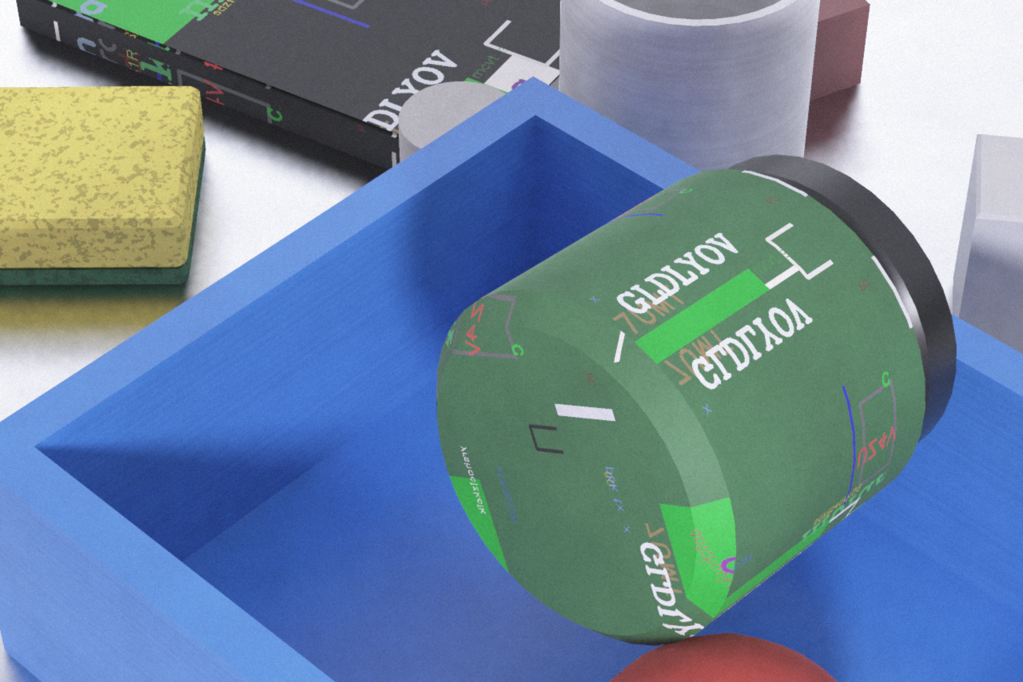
how far away is the point at (x=879, y=228) from the point at (x=704, y=49)
Give it in m. Digits only.

0.135

In this picture, how far from the camera is the jar seen at (x=694, y=394) (m)? Digits only.

0.512

Check whether the point at (x=551, y=588) lies at a greater depth than the point at (x=1008, y=302). (yes/no)

No.

Camera distance of the point at (x=704, y=49) (m)? Digits only.

0.682

Estimate how far from the lens the point at (x=879, y=228) is. Give it in m. Digits only.

0.563

Would you say the point at (x=837, y=503) is behind the point at (x=511, y=112), depth-wise, from the camera's view? (yes/no)

No.

